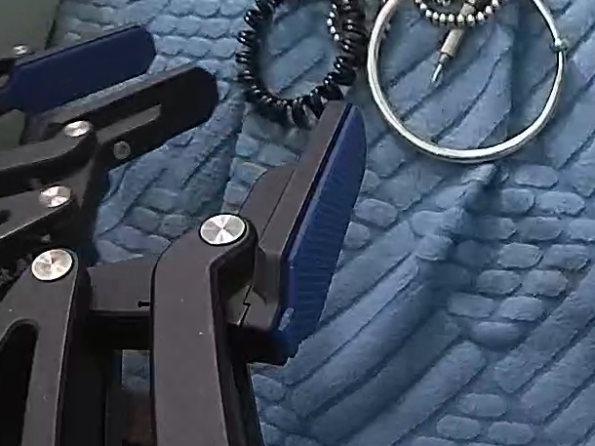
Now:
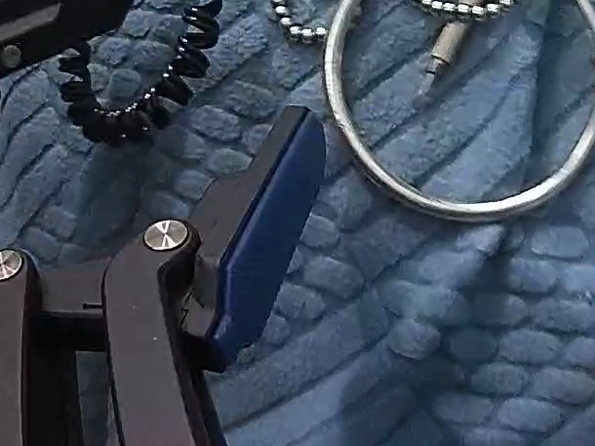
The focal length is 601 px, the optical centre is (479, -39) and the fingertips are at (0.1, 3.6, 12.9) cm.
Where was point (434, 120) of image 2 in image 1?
[444, 96]
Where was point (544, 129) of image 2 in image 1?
[521, 98]
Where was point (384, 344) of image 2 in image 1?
[412, 256]
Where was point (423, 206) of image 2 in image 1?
[438, 155]
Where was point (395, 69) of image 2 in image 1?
[416, 64]
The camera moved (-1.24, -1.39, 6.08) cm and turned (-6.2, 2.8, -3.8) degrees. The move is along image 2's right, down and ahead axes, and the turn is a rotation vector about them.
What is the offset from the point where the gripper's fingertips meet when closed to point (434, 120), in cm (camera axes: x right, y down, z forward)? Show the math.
Same point in image 1: (444, 96)
Lens distortion: small
With the camera's turn undone = (444, 96) rotated by (6.2, -2.8, 3.8) degrees = (409, 26)
Shift in y = 26 - 120 = -94 px
Pixels from centre = 26 - (-39) = 65 px
Depth = (focal length * move down - pixels from centre * move ahead) / shift = (601 * (-1.39) - 65 * 6.08) / (-94) = (-835.39 - 395.2) / (-94) = -1230.59 / (-94) = 13.1 cm
Right of the camera = (x - centre x) * depth / focal length = (434 - 479) * 13.1 / 601 = -1.0 cm
Down from the camera = (y - centre y) * depth / focal length = (120 - (-39)) * 13.1 / 601 = 3.5 cm
Offset = (right, down, depth) - fingertips = (-1.0, 3.5, 13.1) - (0.1, 3.6, 12.9) = (-1.1, -0.1, 0.2) cm
If I closed now, would that point be between the fingertips? yes
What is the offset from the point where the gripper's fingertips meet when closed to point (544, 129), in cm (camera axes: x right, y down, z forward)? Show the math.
Same point in image 1: (521, 98)
Lens distortion: small
With the camera's turn undone = (521, 98) rotated by (6.2, -2.8, 3.8) degrees = (484, 32)
Shift in y = 32 - 129 = -97 px
Pixels from centre = 32 - (-39) = 71 px
Depth = (focal length * move down - pixels from centre * move ahead) / shift = (601 * (-1.39) - 71 * 6.08) / (-97) = (-835.39 - 431.68) / (-97) = -1267.07 / (-97) = 13.1 cm
Right of the camera ≈ 1.5 cm
Down from the camera ≈ 3.8 cm
Offset = (right, down, depth) - fingertips = (1.5, 3.8, 13.1) - (0.1, 3.6, 12.9) = (1.4, 0.2, 0.2) cm
If I closed now, would that point be between the fingertips? yes
